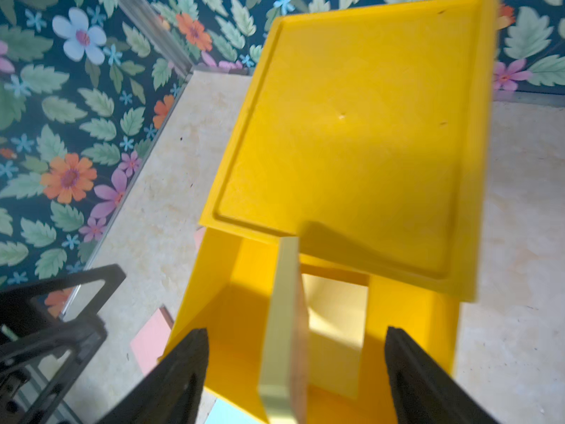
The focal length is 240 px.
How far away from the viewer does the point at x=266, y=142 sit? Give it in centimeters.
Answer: 19.5 centimeters
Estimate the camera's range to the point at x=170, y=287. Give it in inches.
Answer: 18.0 inches
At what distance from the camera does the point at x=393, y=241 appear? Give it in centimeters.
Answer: 14.2 centimeters
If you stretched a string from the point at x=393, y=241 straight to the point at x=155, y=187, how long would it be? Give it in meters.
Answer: 0.548 meters
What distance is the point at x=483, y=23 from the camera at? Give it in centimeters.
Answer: 15.7 centimeters
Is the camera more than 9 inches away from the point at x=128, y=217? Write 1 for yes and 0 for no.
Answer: 1
